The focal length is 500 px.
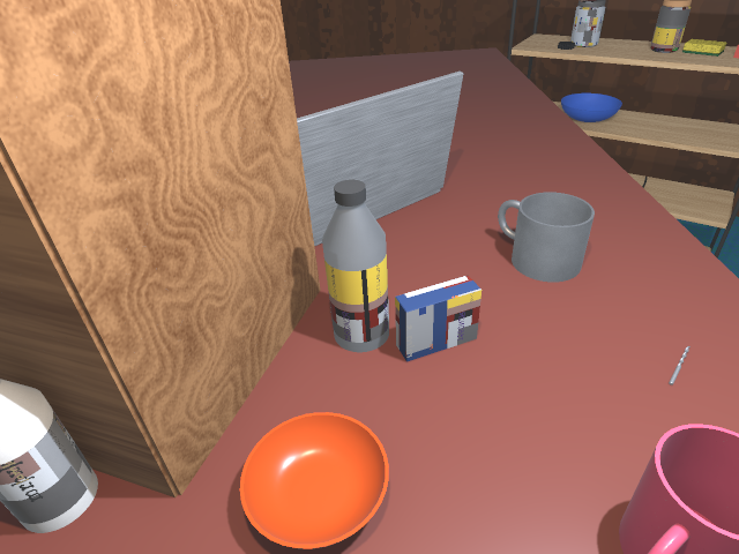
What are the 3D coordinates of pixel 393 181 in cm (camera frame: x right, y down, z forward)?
(3.6, -14.4, 76.1)

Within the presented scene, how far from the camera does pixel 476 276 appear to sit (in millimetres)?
660

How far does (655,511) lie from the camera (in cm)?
32.9

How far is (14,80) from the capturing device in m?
0.245

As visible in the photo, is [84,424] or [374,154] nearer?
[84,424]

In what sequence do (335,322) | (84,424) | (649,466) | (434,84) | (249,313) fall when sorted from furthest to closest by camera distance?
(434,84), (335,322), (249,313), (84,424), (649,466)

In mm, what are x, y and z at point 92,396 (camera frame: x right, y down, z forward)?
(-202, 87, 368)

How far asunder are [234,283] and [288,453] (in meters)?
0.160

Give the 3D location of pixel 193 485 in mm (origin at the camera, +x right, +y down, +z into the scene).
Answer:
(-154, 182, 439)

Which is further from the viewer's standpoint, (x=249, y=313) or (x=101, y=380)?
(x=249, y=313)

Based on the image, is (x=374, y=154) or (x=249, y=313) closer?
(x=249, y=313)

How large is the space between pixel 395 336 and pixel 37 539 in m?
0.373

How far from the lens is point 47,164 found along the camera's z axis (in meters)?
0.268

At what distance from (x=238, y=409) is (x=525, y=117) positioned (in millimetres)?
923

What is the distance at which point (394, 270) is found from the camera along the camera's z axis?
0.680 m

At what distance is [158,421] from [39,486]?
0.332 ft

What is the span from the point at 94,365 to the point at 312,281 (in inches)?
12.27

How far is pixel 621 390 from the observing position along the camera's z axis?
19.58 inches

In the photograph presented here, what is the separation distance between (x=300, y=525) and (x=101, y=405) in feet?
0.589

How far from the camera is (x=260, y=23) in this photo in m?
0.432

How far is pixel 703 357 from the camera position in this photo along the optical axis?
0.527 m

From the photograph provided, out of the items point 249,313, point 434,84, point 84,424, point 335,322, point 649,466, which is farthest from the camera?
point 434,84

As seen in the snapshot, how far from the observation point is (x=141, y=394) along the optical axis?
36.5 cm
